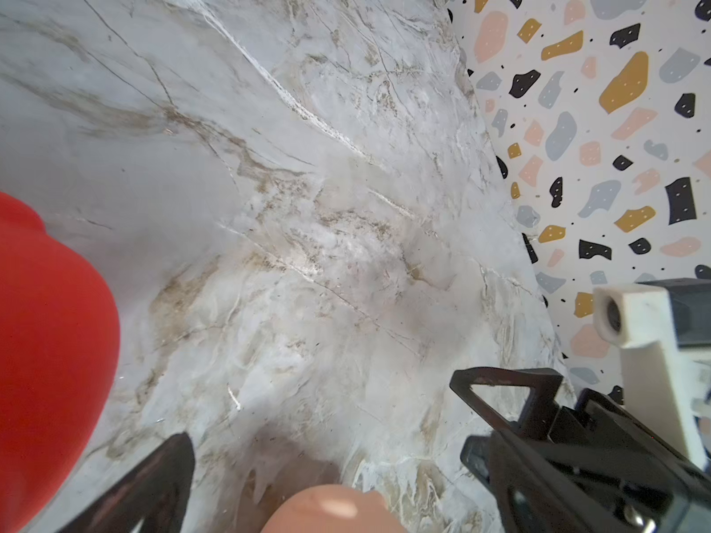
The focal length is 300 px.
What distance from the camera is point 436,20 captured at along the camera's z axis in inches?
18.66

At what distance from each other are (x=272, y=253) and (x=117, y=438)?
144 millimetres

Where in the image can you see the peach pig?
[327, 507]

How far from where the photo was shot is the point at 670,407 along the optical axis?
15.9cm

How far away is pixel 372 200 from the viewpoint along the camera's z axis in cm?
31.8

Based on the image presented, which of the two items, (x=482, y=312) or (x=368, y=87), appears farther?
(x=482, y=312)

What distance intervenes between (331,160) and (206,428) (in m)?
0.236

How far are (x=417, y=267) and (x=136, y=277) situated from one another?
25.9 centimetres

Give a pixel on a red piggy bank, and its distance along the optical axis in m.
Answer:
(3, 345), 0.082 m

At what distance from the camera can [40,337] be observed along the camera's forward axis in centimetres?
9.0

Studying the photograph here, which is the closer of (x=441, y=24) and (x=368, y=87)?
(x=368, y=87)

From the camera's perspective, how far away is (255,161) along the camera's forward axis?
9.73 inches

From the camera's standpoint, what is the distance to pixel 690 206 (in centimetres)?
40.9

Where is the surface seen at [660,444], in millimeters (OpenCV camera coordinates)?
(157, 86, 160)

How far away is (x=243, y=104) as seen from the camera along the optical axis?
252 mm

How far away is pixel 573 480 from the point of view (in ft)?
0.455

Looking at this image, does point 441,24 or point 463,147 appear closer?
point 463,147

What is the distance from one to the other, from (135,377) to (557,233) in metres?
0.589

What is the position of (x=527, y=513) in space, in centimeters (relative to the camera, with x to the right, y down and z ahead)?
(4.5, 6.0, 7.8)
